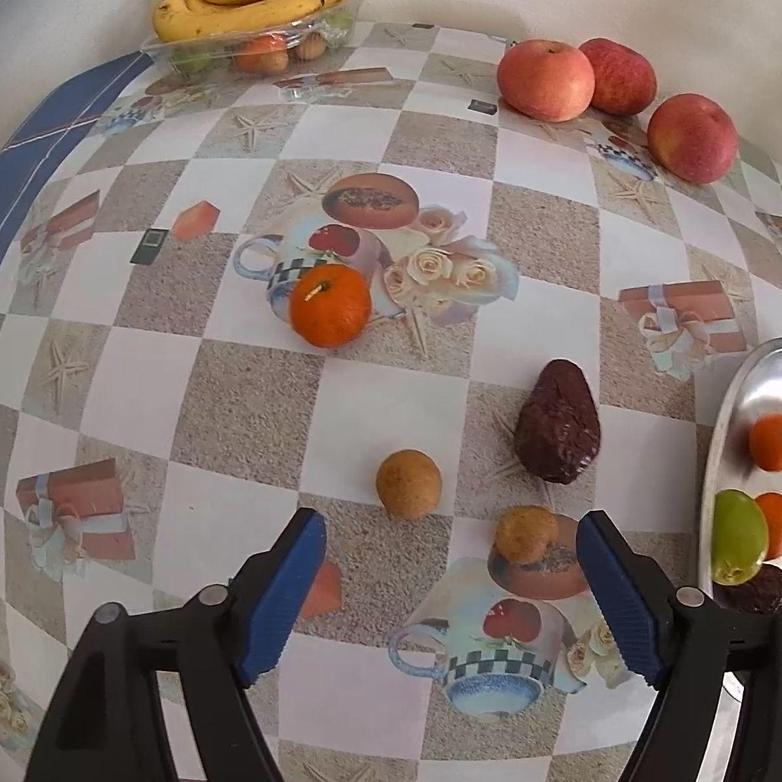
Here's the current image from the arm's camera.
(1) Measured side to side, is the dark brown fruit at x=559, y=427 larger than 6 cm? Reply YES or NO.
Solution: NO.
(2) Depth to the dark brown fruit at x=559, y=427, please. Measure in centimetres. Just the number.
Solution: 15.0
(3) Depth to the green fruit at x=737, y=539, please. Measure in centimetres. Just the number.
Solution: 14.7
